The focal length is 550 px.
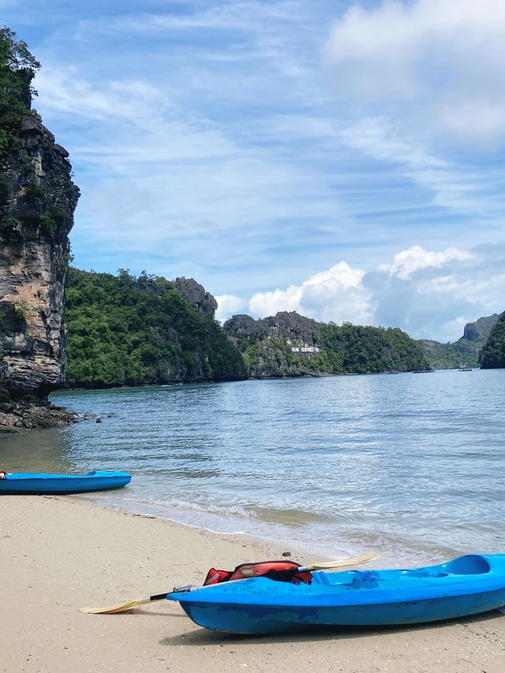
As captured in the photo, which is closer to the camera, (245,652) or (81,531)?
(245,652)

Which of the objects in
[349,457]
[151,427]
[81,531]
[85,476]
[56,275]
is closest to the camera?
[81,531]

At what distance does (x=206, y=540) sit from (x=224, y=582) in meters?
3.42

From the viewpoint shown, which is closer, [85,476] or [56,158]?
[85,476]

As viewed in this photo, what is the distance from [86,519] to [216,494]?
11.3 ft

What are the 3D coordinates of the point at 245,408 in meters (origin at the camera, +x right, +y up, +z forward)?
(-0.59, -5.66, 43.06)

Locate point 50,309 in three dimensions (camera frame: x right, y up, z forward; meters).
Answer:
(-12.54, 1.66, 33.84)

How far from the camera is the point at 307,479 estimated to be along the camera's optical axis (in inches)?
538

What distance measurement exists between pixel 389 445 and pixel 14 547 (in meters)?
14.4

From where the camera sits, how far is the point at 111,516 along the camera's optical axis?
9836mm

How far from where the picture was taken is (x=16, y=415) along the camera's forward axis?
1192 inches

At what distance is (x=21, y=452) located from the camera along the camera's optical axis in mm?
19922

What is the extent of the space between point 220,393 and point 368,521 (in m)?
60.6

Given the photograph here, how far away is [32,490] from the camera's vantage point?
12602 millimetres

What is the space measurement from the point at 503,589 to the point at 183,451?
15.3m

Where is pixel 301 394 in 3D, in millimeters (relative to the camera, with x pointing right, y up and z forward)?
(5851, -6945, 65875)

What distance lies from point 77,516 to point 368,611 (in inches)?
258

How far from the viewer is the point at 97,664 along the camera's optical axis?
4.17 meters

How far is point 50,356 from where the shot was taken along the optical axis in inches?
1297

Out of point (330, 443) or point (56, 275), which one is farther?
point (56, 275)

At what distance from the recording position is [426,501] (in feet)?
35.9

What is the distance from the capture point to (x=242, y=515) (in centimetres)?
1031

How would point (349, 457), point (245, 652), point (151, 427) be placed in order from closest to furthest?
point (245, 652)
point (349, 457)
point (151, 427)
